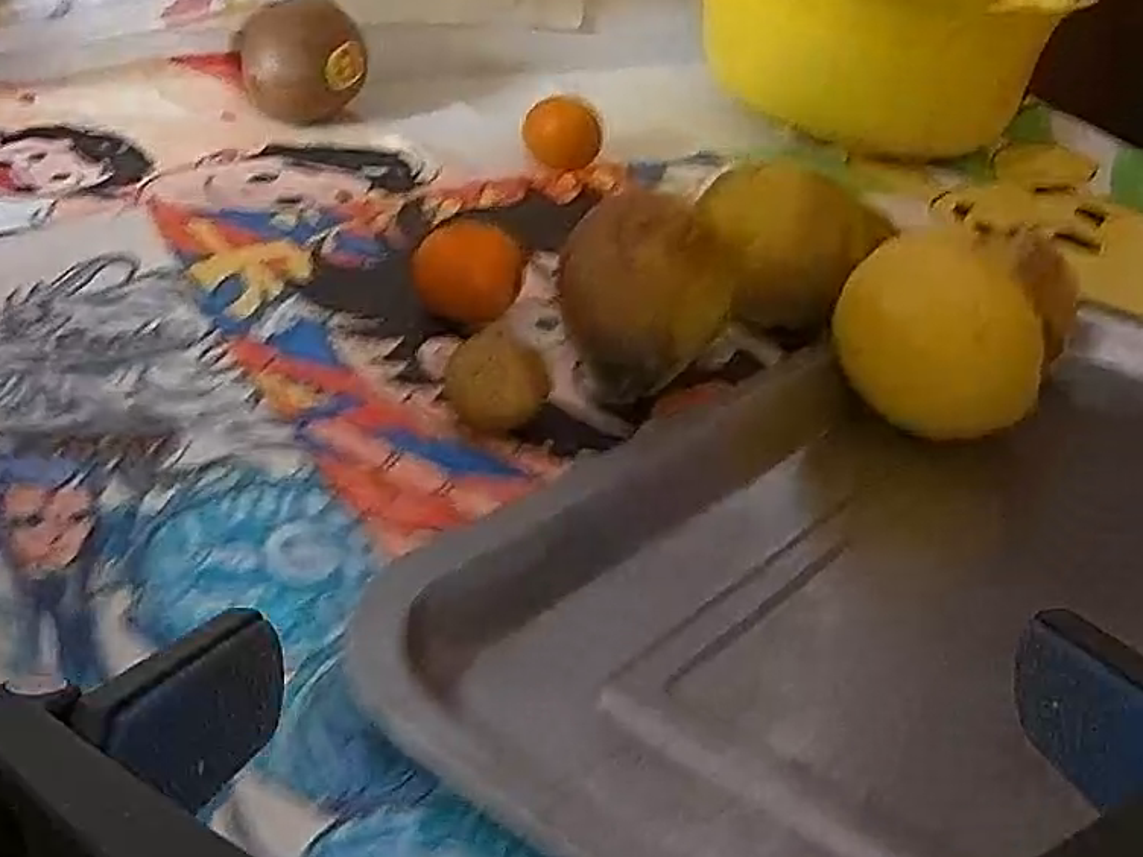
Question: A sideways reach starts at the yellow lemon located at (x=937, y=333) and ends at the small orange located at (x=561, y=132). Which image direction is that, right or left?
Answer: left

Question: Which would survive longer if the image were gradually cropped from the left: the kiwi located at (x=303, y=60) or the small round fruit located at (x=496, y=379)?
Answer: the small round fruit

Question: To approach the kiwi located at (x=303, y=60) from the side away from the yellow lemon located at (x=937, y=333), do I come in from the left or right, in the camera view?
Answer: left

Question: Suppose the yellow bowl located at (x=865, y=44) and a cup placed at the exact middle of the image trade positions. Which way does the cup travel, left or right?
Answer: right

